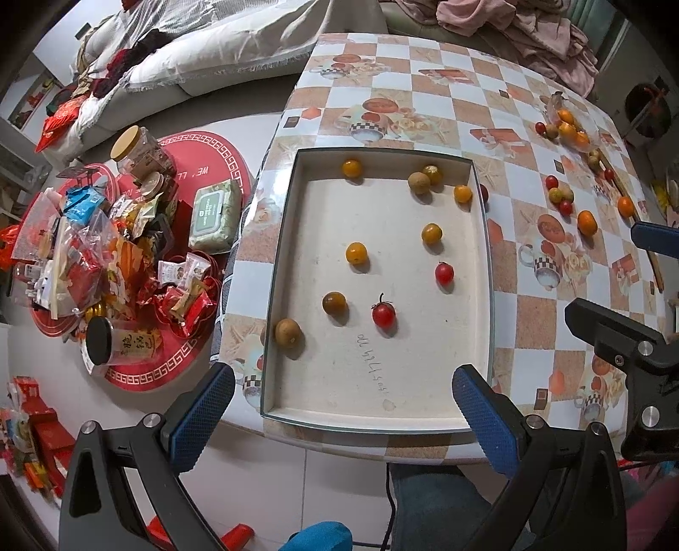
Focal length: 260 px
[INFO] the jar @ x=138, y=154/the white tray @ x=321, y=385 farther from lens: The jar
[INFO] the brown round fruit @ x=288, y=333 width: 28 mm
[INFO] 3D distance between the jar @ x=138, y=154 and the brown round fruit @ x=288, y=333: 635 mm
